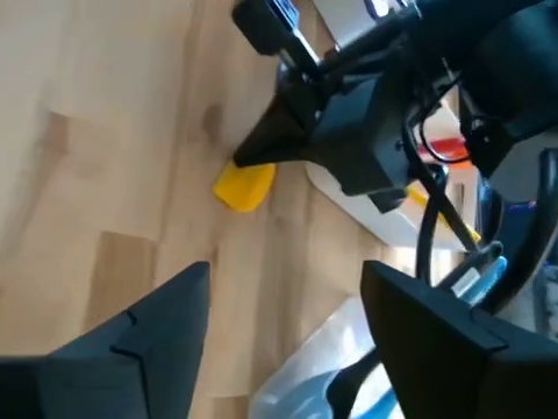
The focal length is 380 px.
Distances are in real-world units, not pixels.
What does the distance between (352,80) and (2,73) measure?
200mm

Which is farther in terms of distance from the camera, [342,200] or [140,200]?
[342,200]

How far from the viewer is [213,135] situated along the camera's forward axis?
0.962 feet

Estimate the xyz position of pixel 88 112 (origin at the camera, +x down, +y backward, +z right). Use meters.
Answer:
(-0.060, -0.227, -0.119)

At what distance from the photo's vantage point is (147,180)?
24.9 cm

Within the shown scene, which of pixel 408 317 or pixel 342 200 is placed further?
pixel 342 200

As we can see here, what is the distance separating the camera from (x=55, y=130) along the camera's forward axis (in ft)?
0.70

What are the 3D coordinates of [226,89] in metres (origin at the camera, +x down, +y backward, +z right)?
(-0.099, -0.308, -0.044)

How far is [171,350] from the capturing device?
0.227 feet

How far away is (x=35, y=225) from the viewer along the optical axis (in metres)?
0.20

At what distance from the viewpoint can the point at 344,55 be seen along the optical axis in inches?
9.76

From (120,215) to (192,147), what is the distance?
0.08 metres

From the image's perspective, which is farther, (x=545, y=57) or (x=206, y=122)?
(x=206, y=122)

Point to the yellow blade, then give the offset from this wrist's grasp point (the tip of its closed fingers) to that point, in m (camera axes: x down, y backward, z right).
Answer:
(244, 185), offset (-0.038, -0.194, -0.032)

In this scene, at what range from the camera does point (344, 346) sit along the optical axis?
351 millimetres

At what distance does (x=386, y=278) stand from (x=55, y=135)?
206 millimetres

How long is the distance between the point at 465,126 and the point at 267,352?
8.44 inches

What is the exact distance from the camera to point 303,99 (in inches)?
9.99
